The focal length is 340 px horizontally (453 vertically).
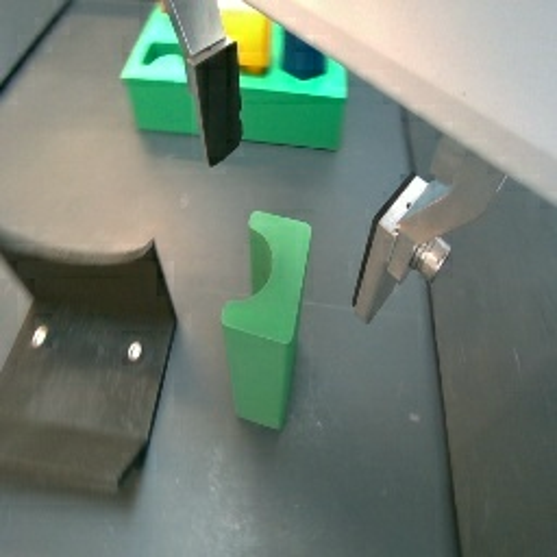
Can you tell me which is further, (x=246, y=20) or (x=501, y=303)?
(x=246, y=20)

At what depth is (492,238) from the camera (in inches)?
10.25

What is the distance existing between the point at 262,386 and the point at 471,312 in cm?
16.7

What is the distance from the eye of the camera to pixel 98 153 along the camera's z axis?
1.207 feet

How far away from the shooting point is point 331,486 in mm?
225

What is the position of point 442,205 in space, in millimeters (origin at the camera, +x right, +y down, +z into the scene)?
(49, -16, 97)

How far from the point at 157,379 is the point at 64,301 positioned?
0.307 feet

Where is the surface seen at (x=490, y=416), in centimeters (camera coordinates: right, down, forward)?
(14.1, 6.7, 21.7)

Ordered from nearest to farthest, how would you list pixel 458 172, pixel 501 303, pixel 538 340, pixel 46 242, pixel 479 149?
pixel 479 149, pixel 458 172, pixel 538 340, pixel 501 303, pixel 46 242

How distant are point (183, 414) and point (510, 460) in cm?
21.1

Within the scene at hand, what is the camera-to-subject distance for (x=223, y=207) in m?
0.335

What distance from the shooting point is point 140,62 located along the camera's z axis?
36.0cm

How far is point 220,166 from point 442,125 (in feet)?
1.025

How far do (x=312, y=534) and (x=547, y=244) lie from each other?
214 mm

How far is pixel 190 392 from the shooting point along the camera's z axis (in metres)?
0.252

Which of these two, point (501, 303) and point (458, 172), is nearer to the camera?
point (458, 172)

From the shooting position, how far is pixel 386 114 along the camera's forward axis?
407mm

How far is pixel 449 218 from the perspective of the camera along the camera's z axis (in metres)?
0.097

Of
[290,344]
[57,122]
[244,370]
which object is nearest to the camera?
[290,344]

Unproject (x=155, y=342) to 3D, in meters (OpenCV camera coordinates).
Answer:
(-0.090, 0.037, 0.262)

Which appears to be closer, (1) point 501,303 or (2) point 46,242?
(1) point 501,303

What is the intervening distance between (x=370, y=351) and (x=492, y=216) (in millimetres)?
126

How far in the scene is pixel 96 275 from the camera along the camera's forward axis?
0.240m
